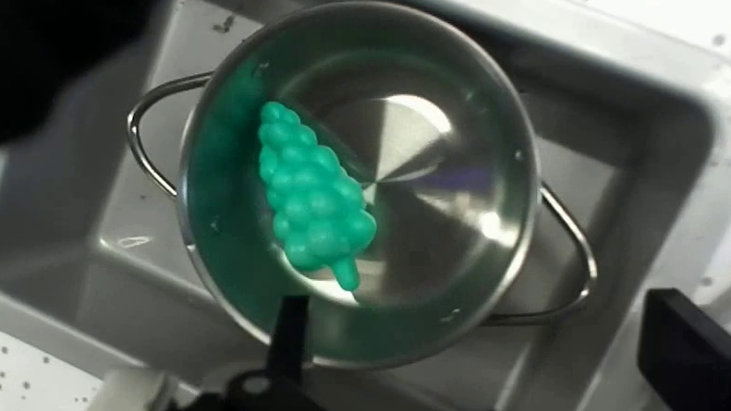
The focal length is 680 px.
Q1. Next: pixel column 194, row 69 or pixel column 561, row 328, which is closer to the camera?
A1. pixel column 561, row 328

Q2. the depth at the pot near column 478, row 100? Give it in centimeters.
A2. 22.1

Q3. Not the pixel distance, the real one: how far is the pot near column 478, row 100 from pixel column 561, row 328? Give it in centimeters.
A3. 8.8

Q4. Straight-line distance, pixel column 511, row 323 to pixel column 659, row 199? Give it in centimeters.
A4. 6.2

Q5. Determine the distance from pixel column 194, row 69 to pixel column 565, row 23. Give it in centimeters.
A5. 14.9

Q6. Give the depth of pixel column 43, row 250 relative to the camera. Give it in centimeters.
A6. 28.4

